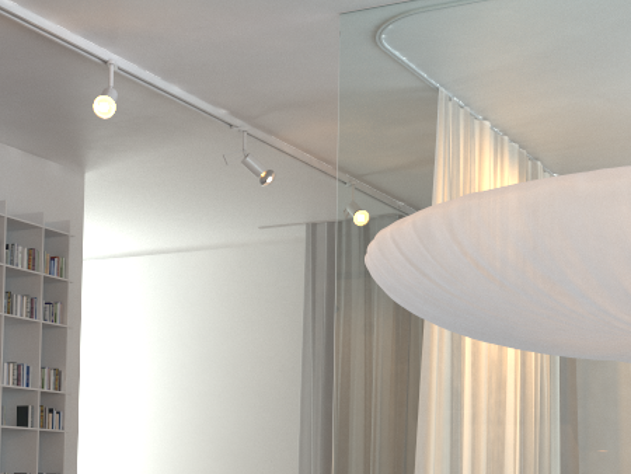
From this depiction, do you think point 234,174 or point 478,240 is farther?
point 234,174

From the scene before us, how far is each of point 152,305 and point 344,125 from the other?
179 inches

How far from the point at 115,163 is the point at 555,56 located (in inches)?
119

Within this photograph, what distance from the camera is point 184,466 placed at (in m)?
8.32

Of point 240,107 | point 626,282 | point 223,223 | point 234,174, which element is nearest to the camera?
point 626,282

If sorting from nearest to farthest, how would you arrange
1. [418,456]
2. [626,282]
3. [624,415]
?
[626,282]
[624,415]
[418,456]

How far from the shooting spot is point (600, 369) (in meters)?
3.81

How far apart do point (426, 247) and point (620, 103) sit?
189 centimetres

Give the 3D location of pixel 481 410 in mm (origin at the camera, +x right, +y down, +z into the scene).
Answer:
(535, 553, 3957)

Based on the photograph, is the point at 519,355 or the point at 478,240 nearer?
the point at 478,240

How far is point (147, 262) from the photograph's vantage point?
876cm

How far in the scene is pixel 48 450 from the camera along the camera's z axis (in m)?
6.02

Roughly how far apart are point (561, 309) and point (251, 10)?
2.49 m

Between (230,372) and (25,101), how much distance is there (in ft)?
10.6

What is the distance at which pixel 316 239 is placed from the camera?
776cm

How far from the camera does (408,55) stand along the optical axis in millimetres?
4323

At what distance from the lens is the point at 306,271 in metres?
7.74

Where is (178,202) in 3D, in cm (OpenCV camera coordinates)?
(-80, -19, 733)

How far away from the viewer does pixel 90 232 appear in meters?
8.20

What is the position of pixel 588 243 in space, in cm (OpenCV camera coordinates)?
(44, 1, 203)

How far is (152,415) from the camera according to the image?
8517mm

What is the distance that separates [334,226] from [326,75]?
2677 millimetres

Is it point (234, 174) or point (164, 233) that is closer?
point (234, 174)
